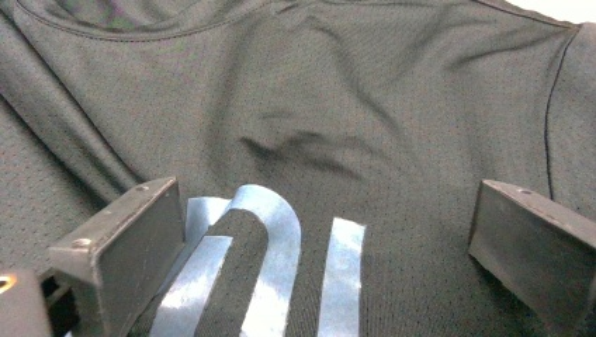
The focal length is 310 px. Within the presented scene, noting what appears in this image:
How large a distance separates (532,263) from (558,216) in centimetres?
1.3

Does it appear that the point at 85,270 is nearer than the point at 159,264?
Yes

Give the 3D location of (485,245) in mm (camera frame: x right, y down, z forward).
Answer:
(54, 22, 87)

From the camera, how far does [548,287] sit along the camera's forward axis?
70 millimetres

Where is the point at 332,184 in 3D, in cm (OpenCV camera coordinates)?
(1.7, 0.8, 14.6)

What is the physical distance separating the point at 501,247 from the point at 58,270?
10.3 centimetres

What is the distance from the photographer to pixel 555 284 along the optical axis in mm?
68

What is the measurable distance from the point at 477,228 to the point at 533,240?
18 mm

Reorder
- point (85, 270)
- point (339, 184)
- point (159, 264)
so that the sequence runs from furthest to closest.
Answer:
point (339, 184), point (159, 264), point (85, 270)

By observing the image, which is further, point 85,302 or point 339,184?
point 339,184

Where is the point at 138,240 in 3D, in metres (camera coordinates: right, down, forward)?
(-0.036, 0.017, 0.069)

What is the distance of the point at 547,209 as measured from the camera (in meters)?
0.071

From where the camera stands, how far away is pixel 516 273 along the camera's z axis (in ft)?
0.255

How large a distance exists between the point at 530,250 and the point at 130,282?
0.307 ft

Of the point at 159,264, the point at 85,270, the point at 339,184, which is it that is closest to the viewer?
the point at 85,270

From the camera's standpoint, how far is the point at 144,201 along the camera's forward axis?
73mm

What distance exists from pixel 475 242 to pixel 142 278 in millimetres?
92

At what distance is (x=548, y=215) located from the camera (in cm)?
6.9

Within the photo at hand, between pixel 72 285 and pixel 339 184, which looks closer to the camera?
pixel 72 285

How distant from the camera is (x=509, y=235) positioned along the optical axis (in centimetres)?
7.9

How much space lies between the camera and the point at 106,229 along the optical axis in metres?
0.062

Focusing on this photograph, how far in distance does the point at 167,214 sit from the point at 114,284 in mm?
23

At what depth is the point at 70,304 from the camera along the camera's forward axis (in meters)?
0.058
